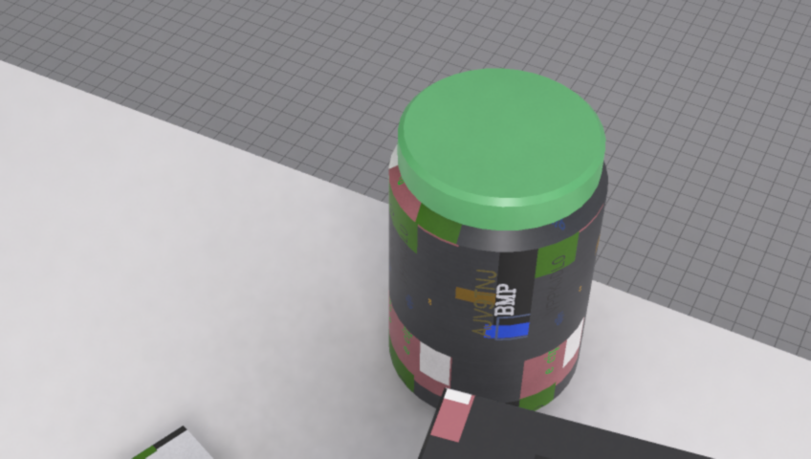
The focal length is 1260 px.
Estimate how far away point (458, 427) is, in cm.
22.8
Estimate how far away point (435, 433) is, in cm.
22.7
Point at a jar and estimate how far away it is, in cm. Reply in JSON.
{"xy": [493, 236], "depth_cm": 41.8}
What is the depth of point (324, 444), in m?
0.484
